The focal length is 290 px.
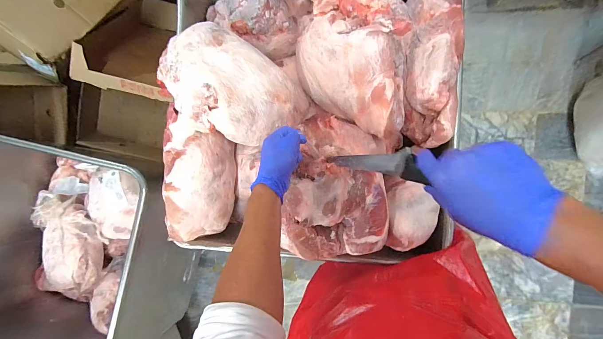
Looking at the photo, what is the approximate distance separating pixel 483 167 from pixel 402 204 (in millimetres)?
303

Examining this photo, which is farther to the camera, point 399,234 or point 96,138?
point 96,138

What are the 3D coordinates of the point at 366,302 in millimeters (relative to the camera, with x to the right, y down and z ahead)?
(99, 204, 439)

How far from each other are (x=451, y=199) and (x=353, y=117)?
1.059 feet

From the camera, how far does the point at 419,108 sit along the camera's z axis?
595 millimetres

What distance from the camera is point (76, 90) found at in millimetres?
1092

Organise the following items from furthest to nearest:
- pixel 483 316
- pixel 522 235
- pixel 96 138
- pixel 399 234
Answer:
1. pixel 96 138
2. pixel 399 234
3. pixel 483 316
4. pixel 522 235

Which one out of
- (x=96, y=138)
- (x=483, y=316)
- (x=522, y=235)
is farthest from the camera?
(x=96, y=138)

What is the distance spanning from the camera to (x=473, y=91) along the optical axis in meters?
1.256

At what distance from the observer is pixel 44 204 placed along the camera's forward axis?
105.8cm

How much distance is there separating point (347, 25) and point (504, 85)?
107.7 centimetres

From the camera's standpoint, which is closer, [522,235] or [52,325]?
[522,235]

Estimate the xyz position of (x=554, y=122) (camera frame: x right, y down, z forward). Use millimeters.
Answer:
(1058, -195, 1195)

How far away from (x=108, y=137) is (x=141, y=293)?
0.682 metres

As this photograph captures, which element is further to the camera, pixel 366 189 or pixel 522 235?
pixel 366 189

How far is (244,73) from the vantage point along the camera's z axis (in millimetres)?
563

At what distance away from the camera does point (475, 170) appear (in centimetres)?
29.5

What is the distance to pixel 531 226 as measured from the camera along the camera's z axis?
0.838 feet

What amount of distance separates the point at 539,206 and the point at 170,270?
3.658 ft

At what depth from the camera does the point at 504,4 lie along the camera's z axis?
1.039m

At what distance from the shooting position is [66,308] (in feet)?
4.078

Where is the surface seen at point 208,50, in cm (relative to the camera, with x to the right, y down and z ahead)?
(-18.2, -23.3, 56.2)

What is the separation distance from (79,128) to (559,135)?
194.6 cm
